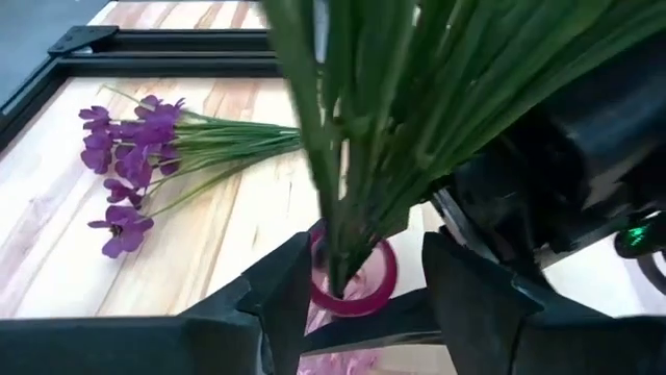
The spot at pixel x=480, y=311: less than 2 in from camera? No.
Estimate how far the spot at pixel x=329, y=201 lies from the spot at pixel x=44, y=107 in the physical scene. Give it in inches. They're about 16.8 in apart.
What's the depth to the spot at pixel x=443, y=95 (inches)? It's about 3.0 in away.
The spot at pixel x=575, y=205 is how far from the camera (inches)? That's 3.8 in.
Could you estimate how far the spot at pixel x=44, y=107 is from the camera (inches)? 14.4 in, roughly.
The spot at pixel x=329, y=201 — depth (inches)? The spot at pixel x=329, y=201 sits about 3.9 in away.
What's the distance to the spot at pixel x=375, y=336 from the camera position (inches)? It's 4.5 in away.
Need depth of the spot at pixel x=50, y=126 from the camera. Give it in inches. Its depth is about 13.6 in.
